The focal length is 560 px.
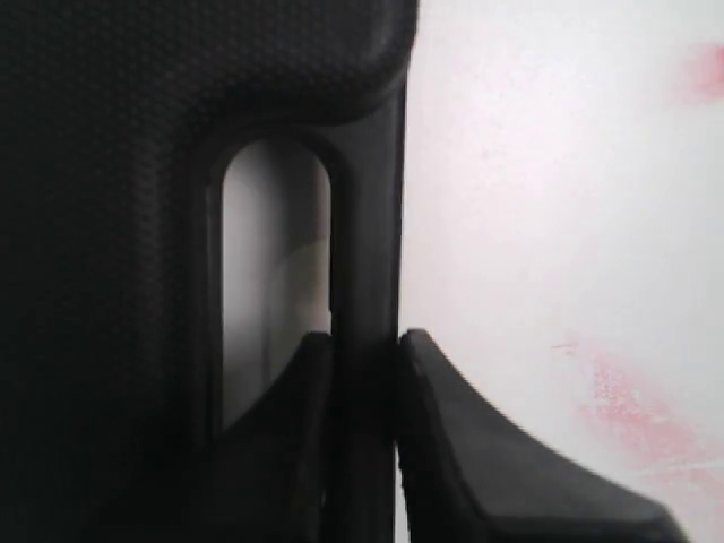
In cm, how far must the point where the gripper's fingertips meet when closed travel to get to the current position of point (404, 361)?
2.2

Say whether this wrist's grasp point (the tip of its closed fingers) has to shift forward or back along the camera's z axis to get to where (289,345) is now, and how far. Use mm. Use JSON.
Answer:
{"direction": "forward", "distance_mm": 29}

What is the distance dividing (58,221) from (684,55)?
0.163 metres

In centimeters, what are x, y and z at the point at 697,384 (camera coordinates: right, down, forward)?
(10.1, 4.1, 16.8)

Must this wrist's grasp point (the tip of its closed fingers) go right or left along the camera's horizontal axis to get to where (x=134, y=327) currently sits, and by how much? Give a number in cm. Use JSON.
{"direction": "left", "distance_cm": 4.2}

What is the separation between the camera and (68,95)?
0.092m

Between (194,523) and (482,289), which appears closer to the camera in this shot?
(194,523)

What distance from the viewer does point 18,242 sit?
95 millimetres

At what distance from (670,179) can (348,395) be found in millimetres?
123

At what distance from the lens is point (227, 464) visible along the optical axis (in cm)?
6.7

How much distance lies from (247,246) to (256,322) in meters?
0.021

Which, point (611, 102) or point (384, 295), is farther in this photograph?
point (611, 102)

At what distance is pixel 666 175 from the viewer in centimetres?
16.0

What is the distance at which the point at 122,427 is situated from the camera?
101mm

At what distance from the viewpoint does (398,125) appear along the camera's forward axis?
0.108m

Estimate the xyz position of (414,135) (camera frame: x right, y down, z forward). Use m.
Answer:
(0.014, -0.029, 0.147)

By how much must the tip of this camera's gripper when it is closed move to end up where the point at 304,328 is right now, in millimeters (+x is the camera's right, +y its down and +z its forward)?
(-16, -10, 29)

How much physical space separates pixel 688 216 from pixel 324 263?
10.6 centimetres

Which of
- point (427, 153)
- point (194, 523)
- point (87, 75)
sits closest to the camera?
point (194, 523)

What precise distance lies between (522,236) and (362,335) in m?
0.066

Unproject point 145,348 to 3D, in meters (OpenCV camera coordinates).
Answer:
(-0.038, 0.018, 0.100)

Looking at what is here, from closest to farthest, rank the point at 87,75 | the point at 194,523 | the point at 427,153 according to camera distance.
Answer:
the point at 194,523
the point at 87,75
the point at 427,153

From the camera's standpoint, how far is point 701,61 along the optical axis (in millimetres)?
159

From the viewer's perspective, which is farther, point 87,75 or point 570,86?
point 570,86

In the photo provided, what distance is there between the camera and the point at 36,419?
0.326 feet

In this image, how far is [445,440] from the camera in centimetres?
7.4
